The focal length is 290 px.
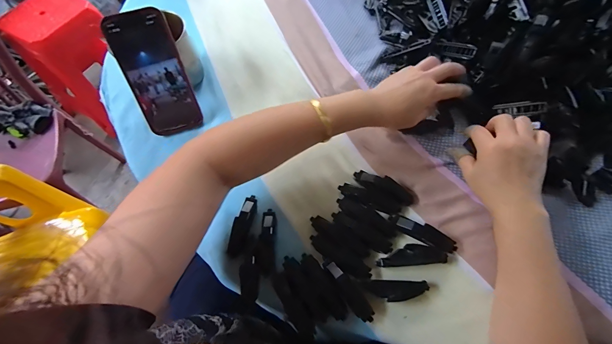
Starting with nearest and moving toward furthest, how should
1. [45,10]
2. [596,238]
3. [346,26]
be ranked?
[596,238]
[346,26]
[45,10]

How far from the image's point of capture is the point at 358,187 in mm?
385

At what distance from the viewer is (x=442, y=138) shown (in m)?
0.428

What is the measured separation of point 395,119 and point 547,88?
0.233 meters

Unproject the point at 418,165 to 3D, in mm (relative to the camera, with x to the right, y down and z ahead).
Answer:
(157, -9, 406)

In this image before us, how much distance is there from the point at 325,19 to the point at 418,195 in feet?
1.289

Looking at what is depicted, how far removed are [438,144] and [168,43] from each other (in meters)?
0.401

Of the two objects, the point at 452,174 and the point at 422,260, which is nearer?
the point at 422,260

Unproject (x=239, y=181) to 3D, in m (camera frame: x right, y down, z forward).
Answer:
(-0.074, 0.010, 0.327)

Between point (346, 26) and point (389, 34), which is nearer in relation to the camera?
point (389, 34)

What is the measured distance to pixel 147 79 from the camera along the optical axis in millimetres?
407

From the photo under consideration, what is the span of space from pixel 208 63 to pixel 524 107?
48.2cm

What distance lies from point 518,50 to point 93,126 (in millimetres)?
1854

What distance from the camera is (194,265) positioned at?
442 millimetres

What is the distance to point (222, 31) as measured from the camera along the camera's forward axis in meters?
0.544

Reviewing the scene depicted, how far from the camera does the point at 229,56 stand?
20.01 inches

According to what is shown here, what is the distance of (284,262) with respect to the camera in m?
0.347

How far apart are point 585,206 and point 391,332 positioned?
11.78 inches

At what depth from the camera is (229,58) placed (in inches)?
19.96

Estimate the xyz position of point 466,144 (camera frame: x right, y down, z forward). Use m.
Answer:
(0.221, -0.038, 0.402)

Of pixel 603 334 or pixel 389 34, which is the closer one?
pixel 603 334

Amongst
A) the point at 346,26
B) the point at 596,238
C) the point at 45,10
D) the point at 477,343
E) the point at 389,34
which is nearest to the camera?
the point at 477,343

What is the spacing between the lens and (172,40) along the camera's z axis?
0.395 m
